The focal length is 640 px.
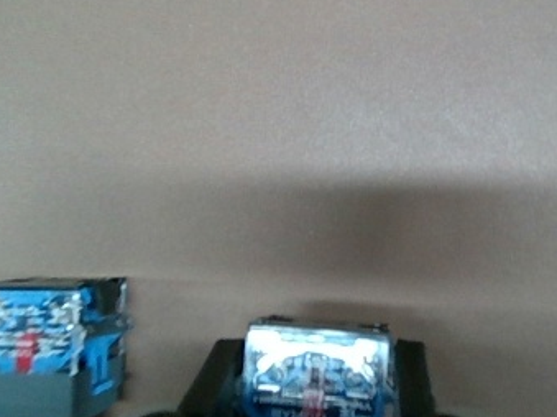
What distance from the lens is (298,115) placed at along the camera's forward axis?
0.201 meters

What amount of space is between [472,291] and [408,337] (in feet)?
0.079

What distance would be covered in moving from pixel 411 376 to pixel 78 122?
0.458 ft

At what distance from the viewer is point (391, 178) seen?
0.639ft

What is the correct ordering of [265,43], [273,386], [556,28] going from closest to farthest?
[273,386]
[556,28]
[265,43]

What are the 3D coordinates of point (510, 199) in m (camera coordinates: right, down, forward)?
(0.070, -0.002, 0.187)

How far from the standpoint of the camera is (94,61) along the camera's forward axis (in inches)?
8.51

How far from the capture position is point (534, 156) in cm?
18.4

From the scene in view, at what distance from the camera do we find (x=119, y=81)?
0.703 ft

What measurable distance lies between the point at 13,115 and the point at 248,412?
0.443 feet

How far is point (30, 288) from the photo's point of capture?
7.53 inches

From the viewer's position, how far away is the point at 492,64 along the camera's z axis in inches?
7.33

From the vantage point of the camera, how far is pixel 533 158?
0.185 meters

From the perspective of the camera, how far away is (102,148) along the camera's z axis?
217mm

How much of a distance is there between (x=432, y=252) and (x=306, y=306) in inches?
1.69

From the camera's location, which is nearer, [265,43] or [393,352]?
[393,352]

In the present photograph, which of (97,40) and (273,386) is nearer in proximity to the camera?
(273,386)

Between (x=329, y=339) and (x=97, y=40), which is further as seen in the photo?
(x=97, y=40)

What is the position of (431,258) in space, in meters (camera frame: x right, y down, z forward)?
(0.047, 0.015, 0.193)

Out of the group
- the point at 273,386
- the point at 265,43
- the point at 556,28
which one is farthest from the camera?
the point at 265,43

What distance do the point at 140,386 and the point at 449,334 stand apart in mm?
100

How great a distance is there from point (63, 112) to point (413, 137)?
11.6 cm

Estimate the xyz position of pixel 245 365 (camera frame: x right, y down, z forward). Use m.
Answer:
(-0.007, 0.035, 0.151)
